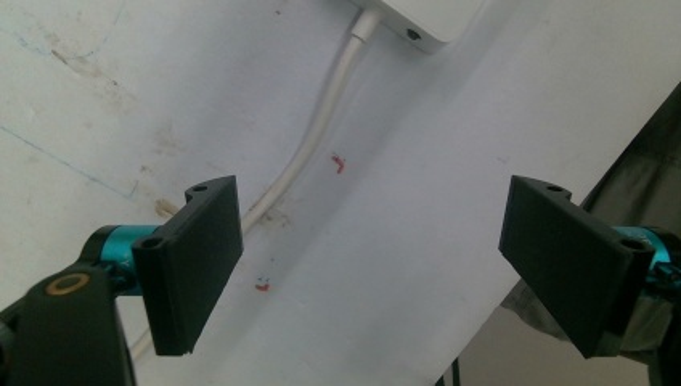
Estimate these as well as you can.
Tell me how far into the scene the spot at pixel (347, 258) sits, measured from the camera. 22.8 centimetres
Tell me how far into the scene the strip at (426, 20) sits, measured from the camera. 17.2 centimetres
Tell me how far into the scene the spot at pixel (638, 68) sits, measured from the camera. 20.6 centimetres
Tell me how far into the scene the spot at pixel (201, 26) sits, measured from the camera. 19.9 centimetres
